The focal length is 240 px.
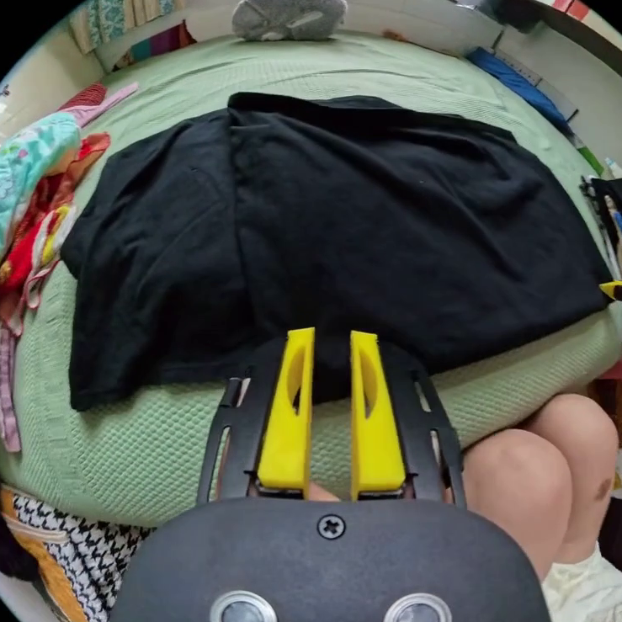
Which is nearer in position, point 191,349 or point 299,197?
point 191,349

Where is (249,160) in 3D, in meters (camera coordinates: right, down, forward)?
(-0.077, -0.183, 0.256)

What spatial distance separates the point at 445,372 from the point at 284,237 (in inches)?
8.09

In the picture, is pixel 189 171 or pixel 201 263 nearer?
pixel 201 263

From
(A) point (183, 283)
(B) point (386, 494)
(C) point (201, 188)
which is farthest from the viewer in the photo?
(C) point (201, 188)

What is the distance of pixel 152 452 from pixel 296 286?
0.223 meters

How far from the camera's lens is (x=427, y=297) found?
0.700 feet

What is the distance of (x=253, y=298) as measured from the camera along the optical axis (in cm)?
20.8

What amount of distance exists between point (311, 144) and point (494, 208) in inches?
10.06

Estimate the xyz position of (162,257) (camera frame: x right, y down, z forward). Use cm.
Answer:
(-14.2, -5.4, 20.3)

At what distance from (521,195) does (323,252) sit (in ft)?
1.094

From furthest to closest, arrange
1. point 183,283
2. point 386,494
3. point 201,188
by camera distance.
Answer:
1. point 201,188
2. point 183,283
3. point 386,494

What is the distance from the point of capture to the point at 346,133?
0.276 m

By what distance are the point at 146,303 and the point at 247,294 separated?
0.100m

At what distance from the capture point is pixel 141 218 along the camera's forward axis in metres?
0.220

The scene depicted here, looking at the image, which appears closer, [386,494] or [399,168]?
[386,494]

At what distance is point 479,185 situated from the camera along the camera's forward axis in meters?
0.257

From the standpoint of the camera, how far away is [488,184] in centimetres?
25.8

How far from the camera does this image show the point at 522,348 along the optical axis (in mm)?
211

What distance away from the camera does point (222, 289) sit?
0.203 m

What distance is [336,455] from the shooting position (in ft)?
0.647

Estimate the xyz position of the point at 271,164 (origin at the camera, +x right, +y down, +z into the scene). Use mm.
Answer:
(-50, -174, 255)

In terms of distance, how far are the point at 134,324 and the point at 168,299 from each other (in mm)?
48
